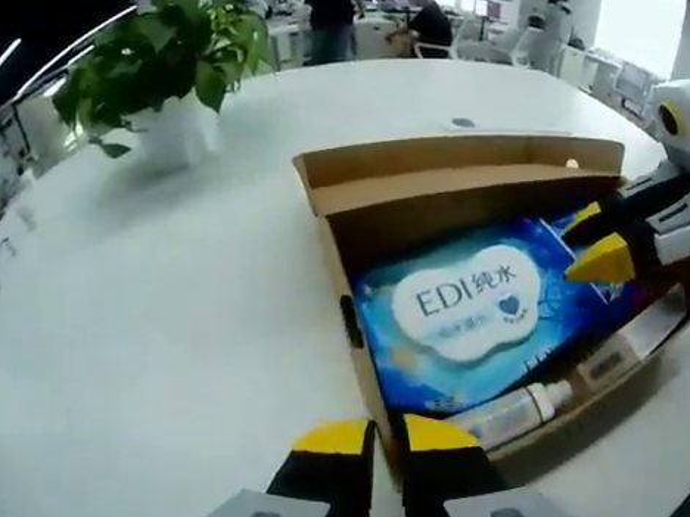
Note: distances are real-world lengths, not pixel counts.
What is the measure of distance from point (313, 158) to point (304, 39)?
2733 millimetres

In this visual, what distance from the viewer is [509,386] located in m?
0.163

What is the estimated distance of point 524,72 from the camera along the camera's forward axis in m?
0.824

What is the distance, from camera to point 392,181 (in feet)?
1.041

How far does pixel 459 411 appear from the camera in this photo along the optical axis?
0.530 feet

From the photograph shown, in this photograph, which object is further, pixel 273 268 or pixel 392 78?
pixel 392 78

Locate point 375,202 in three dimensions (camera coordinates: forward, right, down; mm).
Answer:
(192, 18, -35)

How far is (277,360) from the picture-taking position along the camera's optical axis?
0.222m

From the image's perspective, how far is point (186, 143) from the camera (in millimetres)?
432

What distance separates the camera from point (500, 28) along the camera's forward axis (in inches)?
99.35

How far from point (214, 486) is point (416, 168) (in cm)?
35.7

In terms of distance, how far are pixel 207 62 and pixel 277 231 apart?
0.837ft

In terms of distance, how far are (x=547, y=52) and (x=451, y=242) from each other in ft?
11.495

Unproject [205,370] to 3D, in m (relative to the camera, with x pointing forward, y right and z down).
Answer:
(0.220, -0.114, 0.086)

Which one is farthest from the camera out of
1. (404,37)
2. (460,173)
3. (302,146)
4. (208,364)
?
(404,37)

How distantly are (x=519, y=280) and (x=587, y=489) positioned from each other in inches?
6.61

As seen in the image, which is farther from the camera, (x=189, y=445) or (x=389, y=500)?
(x=189, y=445)

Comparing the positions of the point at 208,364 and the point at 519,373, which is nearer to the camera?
the point at 519,373

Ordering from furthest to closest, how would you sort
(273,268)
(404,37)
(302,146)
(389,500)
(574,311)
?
(404,37)
(302,146)
(273,268)
(574,311)
(389,500)

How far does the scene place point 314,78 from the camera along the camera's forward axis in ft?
2.413

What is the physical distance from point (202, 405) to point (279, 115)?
1.725 feet

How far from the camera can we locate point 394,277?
0.217 metres

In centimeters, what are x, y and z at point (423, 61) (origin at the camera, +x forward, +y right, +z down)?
(85.4, 23.3, -65.6)
